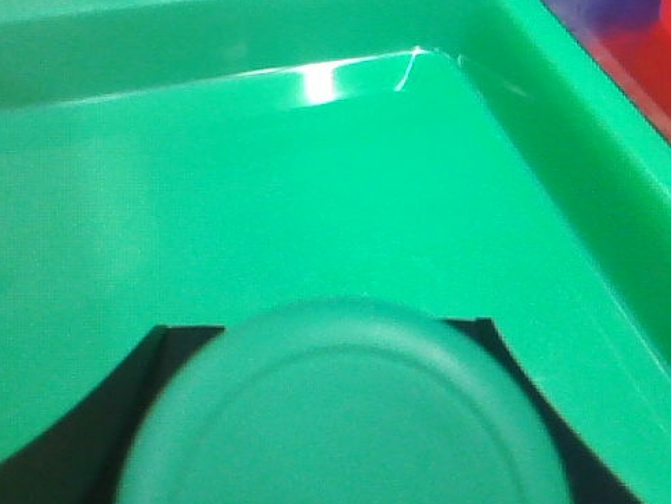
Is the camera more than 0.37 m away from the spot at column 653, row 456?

Nope.

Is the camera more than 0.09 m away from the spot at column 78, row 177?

Yep.

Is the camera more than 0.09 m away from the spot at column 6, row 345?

Yep.

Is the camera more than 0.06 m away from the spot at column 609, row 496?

Yep.

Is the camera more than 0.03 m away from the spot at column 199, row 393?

Yep.

